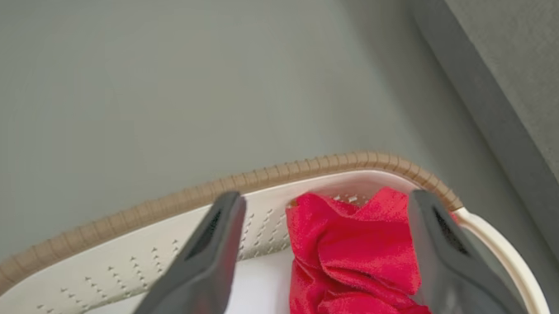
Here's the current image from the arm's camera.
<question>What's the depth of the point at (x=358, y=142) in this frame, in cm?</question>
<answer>Estimated at 42.7 cm.</answer>
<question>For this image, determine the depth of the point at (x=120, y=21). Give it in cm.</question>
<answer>Maybe 41.4 cm.</answer>
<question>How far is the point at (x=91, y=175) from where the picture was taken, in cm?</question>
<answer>Estimated at 34.9 cm.</answer>
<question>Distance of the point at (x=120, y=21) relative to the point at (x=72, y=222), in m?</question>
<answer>I'd say 0.204 m.</answer>
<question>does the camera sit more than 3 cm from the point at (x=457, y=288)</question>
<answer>Yes.</answer>
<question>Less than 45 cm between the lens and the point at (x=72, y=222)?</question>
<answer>Yes.</answer>
